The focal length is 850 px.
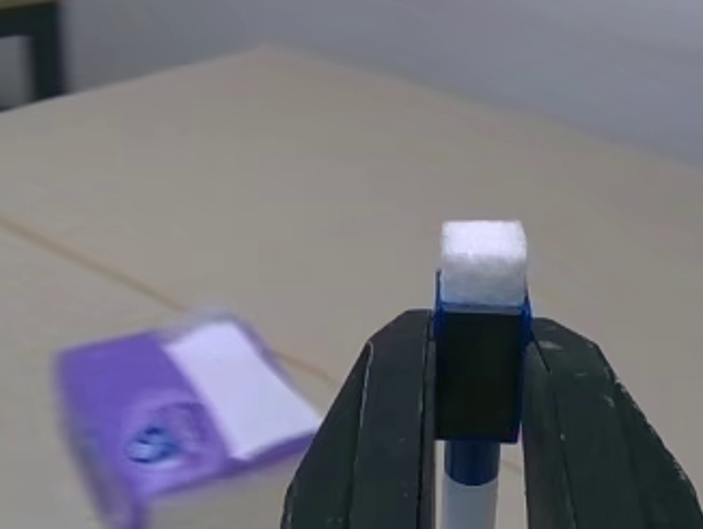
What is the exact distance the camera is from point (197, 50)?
173.2 centimetres

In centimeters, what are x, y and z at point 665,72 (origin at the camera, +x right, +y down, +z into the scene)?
(45.1, -27.6, 119.9)

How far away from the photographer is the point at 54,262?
626 millimetres

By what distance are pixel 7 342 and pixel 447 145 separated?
524 millimetres

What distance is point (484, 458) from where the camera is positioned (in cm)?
13.0

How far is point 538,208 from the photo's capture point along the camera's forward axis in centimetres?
78.3

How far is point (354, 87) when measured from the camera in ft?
3.512

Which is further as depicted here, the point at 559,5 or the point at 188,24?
the point at 188,24

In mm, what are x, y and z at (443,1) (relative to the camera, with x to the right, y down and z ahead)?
(150, -427, 1373)

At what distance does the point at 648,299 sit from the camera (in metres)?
0.647

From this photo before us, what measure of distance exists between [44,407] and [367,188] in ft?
1.285

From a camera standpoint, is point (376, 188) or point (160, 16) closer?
point (376, 188)

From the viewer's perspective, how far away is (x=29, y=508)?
41.6cm

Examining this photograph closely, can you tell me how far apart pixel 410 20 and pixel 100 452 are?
117.4 centimetres

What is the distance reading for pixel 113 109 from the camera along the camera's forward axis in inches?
36.19

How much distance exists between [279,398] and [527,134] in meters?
0.646

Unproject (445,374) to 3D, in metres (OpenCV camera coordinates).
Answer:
(0.013, 0.015, 0.118)

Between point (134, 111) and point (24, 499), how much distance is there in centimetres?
58.2

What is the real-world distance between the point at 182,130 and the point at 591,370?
32.32 inches

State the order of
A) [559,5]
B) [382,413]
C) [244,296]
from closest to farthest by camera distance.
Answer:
1. [382,413]
2. [244,296]
3. [559,5]

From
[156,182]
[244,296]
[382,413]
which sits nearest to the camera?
[382,413]

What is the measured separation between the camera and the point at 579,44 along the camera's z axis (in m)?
1.262

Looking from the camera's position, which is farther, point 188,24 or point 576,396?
point 188,24
